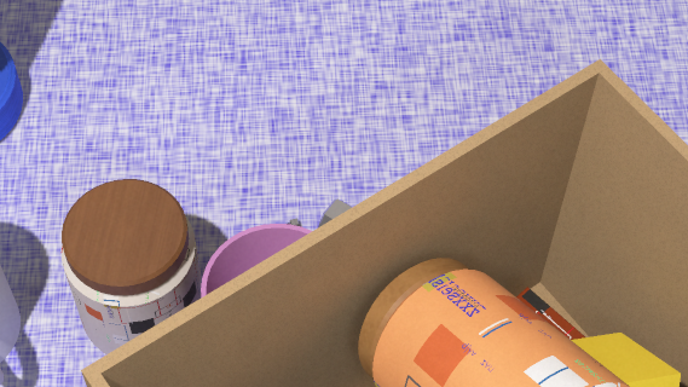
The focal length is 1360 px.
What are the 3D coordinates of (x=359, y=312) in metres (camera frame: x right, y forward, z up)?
(0.008, 0.721, -0.063)

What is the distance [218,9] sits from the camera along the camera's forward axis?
98.9 cm

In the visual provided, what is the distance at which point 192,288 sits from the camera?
80.1cm

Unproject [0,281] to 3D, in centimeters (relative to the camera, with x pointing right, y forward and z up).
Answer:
(-20.2, 79.8, -5.2)

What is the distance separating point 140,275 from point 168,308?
40 millimetres

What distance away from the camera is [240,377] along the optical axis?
2.254 feet

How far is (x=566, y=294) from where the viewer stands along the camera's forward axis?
2.765 ft

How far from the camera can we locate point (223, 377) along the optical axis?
0.67 metres

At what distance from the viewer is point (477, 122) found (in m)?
0.94

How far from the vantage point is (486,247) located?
0.76 m

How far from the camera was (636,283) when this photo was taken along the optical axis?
2.492ft
